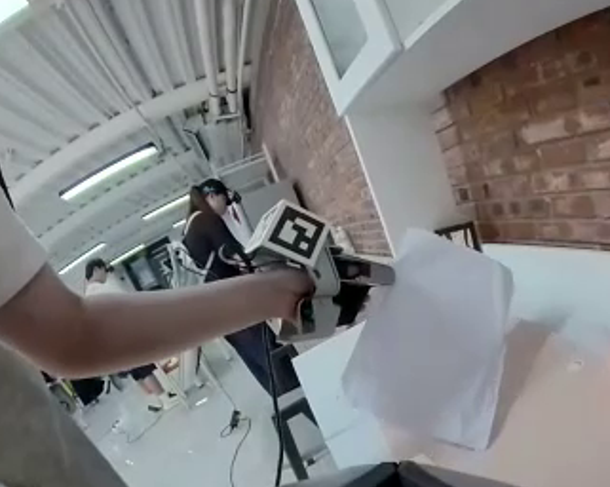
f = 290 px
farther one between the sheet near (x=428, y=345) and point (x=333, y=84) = point (x=333, y=84)
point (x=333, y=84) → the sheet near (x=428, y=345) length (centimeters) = 63
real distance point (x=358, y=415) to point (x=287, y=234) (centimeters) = 29
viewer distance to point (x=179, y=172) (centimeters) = 460
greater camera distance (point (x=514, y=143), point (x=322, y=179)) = point (x=322, y=179)
